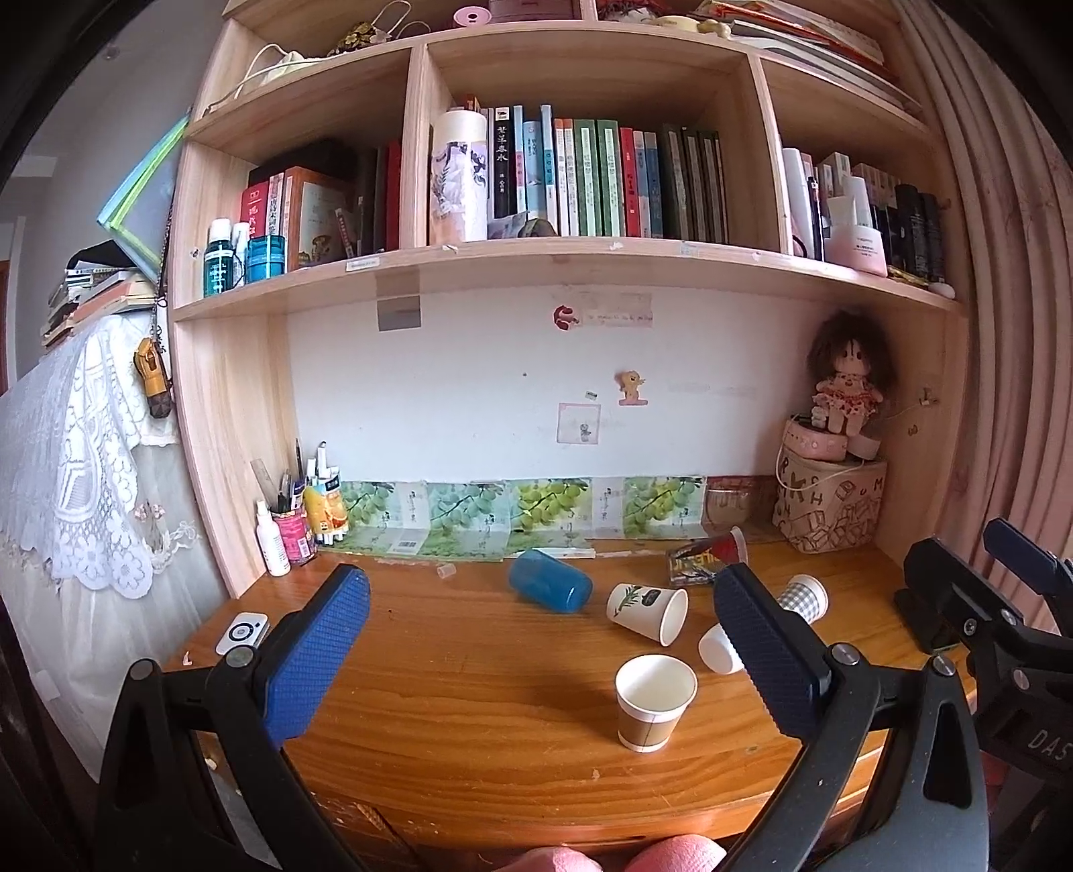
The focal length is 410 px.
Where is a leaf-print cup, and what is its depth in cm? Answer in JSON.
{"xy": [654, 613], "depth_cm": 43.5}
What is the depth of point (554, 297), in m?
0.65
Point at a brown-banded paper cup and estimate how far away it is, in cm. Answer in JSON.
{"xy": [654, 685], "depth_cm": 32.8}
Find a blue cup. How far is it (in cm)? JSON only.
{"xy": [538, 576], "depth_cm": 53.4}
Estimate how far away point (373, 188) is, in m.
0.48
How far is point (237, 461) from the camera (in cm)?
54.3
